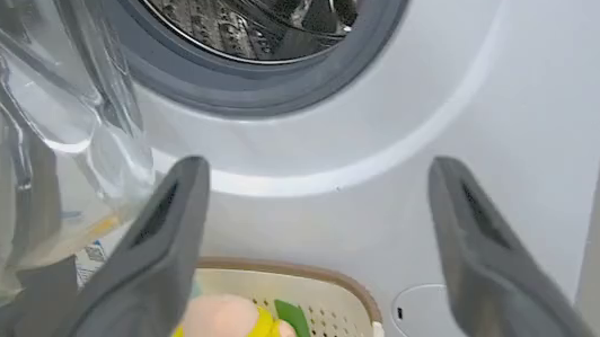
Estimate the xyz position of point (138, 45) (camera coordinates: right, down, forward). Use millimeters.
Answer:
(-155, -118, 530)

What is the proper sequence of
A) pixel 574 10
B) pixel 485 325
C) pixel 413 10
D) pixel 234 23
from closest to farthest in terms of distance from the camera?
pixel 485 325 → pixel 574 10 → pixel 413 10 → pixel 234 23

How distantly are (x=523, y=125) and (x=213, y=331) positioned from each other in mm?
336

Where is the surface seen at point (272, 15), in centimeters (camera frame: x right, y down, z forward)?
(-4.2, -24.1, 86.1)

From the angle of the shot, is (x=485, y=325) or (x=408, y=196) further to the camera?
(x=408, y=196)

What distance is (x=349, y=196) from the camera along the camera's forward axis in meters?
0.506

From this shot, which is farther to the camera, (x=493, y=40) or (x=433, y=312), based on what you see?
(x=433, y=312)

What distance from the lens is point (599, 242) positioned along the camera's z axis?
0.725 metres

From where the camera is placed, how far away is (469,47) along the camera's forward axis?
404mm

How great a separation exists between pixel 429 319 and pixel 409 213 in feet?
0.455

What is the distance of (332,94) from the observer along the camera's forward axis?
47.1cm

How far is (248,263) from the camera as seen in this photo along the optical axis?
58.9cm

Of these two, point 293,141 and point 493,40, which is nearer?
point 493,40

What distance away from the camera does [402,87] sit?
1.456 feet

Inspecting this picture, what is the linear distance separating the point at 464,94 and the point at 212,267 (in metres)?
0.322

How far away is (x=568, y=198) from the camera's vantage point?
0.434 metres

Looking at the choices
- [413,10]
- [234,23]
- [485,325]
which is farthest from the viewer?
[234,23]

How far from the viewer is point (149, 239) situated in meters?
0.092

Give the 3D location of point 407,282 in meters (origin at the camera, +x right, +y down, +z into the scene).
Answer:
(0.107, 0.112, 0.546)

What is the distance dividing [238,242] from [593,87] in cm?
37.2

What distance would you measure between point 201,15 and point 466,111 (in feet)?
1.677

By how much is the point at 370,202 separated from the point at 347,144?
0.186 ft

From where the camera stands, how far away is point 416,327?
1.907ft
